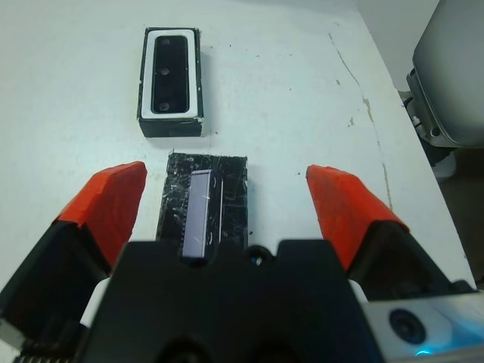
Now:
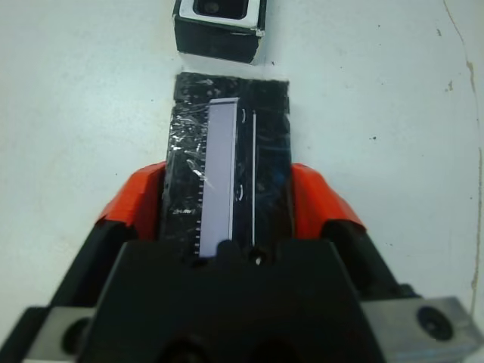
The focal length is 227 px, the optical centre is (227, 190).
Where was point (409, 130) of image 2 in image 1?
[324, 162]
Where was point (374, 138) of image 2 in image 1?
[299, 173]
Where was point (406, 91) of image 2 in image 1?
[317, 133]
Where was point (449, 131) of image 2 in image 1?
[355, 157]
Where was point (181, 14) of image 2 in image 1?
[143, 116]
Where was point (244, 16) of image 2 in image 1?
[188, 109]
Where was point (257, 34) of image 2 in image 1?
[199, 120]
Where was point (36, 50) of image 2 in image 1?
[35, 155]
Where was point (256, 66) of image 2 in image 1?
[205, 137]
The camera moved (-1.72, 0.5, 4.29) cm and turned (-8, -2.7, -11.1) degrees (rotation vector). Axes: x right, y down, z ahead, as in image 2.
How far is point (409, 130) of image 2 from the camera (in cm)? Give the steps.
Match in image 1: (324, 162)
Lens distortion: small
Corrected for the turn = (324, 162) rotated by (8, 2.7, 11.1) degrees = (346, 150)
Shift in x = 346 - 409 = -63 px
Pixels from centre = 346 - 227 = 119 px
Depth = (focal length * move right - pixels from centre * move ahead) / shift = (227 * (-1.72) - 119 * 4.29) / (-63) = (-390.44 - 510.51) / (-63) = -900.95 / (-63) = 14.3 cm
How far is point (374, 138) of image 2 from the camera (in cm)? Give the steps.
Match in image 1: (299, 173)
Lens distortion: small
Corrected for the turn = (299, 173) rotated by (8, 2.7, 11.1) degrees = (317, 156)
Shift in x = 317 - 374 = -57 px
Pixels from centre = 317 - 227 = 90 px
Depth = (focal length * move right - pixels from centre * move ahead) / shift = (227 * (-1.72) - 90 * 4.29) / (-57) = (-390.44 - 386.1) / (-57) = -776.54 / (-57) = 13.6 cm
